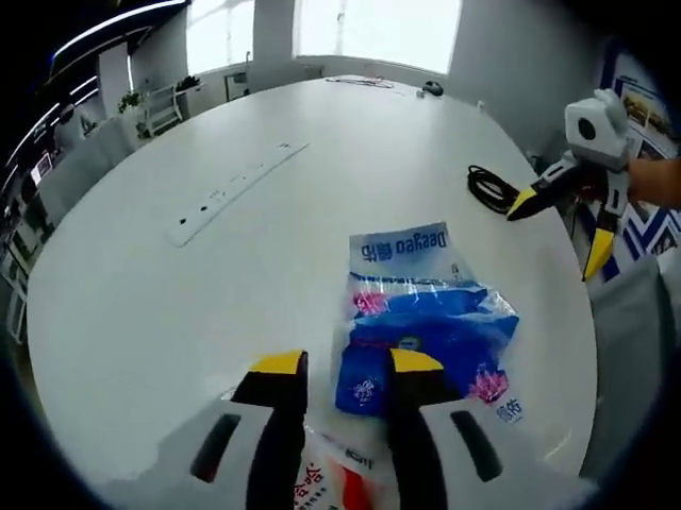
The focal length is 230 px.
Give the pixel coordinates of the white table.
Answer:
[266, 276]

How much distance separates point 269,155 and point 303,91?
68.2 cm

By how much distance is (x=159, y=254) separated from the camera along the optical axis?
0.640ft

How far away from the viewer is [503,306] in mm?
152

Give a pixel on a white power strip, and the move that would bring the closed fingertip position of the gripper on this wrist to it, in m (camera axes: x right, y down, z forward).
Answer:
[229, 192], offset (-0.158, -0.133, 0.146)

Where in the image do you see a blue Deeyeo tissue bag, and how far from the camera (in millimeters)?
(426, 319), 135 millimeters

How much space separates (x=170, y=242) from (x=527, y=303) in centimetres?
42.5

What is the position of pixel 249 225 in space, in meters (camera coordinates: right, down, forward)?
(-0.108, -0.030, 0.233)

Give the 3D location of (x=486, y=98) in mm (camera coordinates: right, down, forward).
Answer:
(1338, -1472, 1434)

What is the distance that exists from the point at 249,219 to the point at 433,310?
0.21 metres

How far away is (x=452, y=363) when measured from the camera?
12.9 cm

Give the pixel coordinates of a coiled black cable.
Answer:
(490, 189)

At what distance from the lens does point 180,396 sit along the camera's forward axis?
0.11 metres

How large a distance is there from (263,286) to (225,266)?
4.9 cm

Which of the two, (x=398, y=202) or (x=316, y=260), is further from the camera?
(x=398, y=202)

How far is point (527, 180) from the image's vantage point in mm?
425

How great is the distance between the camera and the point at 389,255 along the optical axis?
0.667ft

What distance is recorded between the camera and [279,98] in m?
0.68

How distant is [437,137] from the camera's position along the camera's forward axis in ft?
1.60

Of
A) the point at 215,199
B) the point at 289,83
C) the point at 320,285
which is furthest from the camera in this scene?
the point at 289,83

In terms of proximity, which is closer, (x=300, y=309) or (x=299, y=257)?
(x=300, y=309)
